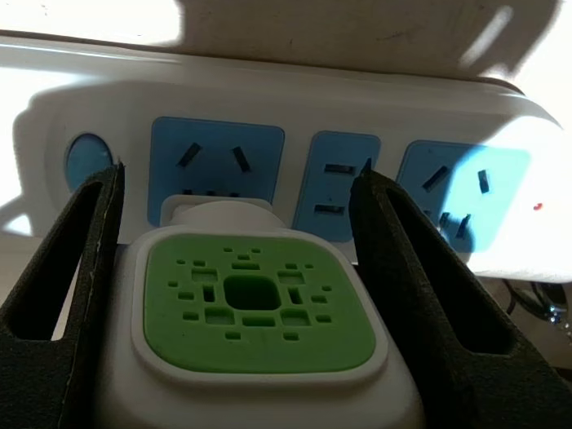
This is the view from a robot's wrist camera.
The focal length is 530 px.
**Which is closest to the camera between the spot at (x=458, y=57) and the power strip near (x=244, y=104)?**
The power strip near (x=244, y=104) is closer to the camera.

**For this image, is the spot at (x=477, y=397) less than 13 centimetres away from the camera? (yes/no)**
Yes.

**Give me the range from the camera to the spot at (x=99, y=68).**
Looks like 14.5 centimetres.

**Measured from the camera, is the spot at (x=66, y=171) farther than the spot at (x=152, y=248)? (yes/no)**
Yes.

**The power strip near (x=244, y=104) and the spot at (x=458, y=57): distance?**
I'd say 7.2 centimetres.

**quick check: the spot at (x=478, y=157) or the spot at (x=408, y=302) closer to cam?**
That would be the spot at (x=408, y=302).

